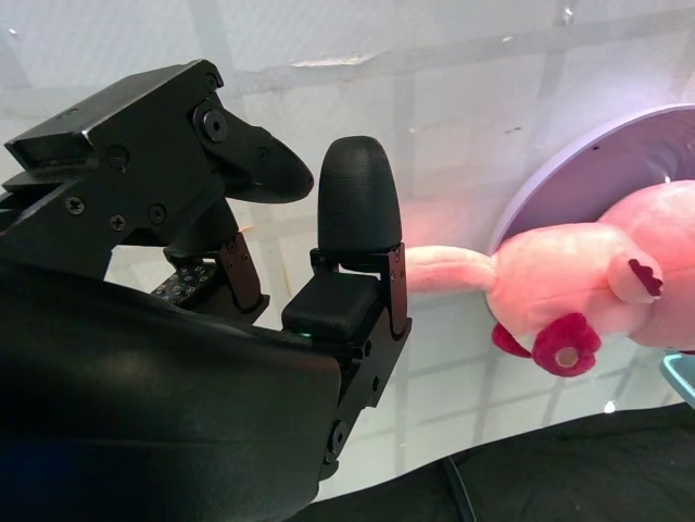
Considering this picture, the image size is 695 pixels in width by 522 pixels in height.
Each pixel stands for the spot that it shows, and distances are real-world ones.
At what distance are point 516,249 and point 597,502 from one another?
0.801 m

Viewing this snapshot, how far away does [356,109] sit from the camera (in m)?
0.225

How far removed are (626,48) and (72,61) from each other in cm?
28.4

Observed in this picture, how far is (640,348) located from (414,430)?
262 millimetres

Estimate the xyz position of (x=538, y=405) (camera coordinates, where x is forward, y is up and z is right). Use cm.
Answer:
(49.3, -16.3, 21.7)

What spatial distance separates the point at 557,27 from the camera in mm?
224

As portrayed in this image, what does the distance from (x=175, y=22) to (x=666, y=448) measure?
3.658ft

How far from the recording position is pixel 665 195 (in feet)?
0.808

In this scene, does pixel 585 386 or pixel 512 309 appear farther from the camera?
pixel 585 386

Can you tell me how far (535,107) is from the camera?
0.821ft

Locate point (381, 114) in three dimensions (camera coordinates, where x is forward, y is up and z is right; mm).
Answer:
(230, 80, 17)

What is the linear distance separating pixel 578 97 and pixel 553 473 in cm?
82.5

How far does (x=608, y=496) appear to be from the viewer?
0.812 meters

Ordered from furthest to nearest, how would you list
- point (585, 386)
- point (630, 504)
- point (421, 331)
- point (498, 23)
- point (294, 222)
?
point (630, 504) > point (585, 386) > point (421, 331) > point (294, 222) > point (498, 23)

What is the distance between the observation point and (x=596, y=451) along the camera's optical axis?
0.866 metres

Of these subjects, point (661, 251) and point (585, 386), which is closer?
point (661, 251)

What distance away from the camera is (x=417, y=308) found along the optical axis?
0.337 meters

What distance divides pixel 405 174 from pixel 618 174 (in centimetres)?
14.9

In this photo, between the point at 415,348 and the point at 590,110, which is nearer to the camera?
the point at 590,110

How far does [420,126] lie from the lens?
24.0cm

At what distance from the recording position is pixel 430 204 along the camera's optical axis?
0.908 ft

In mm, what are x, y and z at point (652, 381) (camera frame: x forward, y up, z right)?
(518, -143, 369)

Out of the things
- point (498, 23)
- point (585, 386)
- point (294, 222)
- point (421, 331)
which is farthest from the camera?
point (585, 386)
